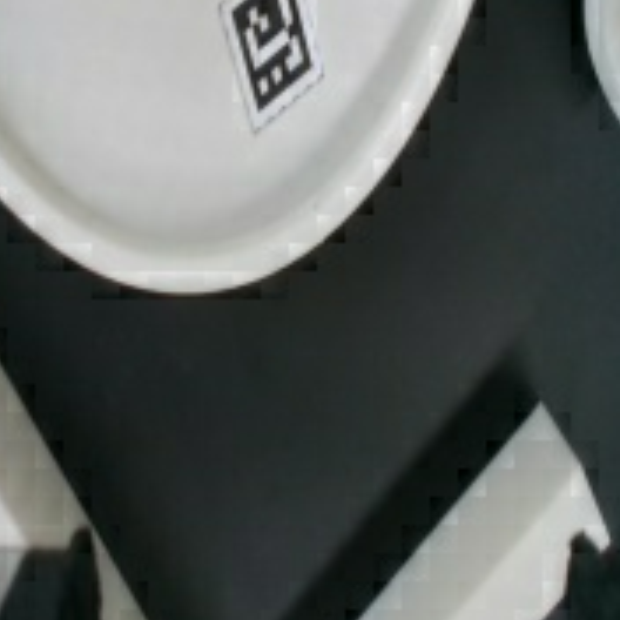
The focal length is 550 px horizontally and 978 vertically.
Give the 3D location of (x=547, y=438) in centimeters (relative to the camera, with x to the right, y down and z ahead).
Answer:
(8.3, 2.5, 19.8)

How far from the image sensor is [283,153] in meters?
0.18

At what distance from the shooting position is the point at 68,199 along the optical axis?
0.18m

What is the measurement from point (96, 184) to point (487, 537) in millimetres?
150

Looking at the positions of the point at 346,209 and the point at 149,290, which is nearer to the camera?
the point at 346,209

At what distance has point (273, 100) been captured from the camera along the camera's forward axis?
0.600 ft

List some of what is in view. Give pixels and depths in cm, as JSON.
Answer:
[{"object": "black bench", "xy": [318, 399], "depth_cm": 20.7}]

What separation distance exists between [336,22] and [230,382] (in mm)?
81

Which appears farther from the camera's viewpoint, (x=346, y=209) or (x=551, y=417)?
(x=551, y=417)

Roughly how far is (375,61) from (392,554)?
10.7cm

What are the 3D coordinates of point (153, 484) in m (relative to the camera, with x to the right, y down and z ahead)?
(-0.059, 0.037, 0.209)

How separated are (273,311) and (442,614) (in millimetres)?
84

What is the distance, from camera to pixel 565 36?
190mm

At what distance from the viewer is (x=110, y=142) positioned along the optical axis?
0.599 ft

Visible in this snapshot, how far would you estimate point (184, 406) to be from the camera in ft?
0.67

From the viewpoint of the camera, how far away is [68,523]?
0.645 ft

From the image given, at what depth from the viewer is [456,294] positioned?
203mm

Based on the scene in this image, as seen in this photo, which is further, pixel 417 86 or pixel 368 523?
pixel 368 523
